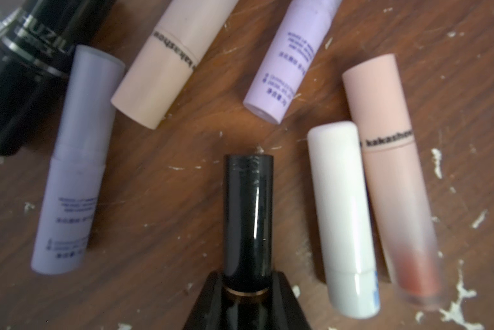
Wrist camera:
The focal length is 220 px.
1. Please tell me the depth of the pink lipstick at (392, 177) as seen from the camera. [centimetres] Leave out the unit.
8.3
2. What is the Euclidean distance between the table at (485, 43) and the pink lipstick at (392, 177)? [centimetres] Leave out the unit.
7.5
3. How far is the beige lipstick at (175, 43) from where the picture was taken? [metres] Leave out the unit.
0.079
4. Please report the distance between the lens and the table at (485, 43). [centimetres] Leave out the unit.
9.6
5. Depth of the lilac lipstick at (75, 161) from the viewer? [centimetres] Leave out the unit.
8.2
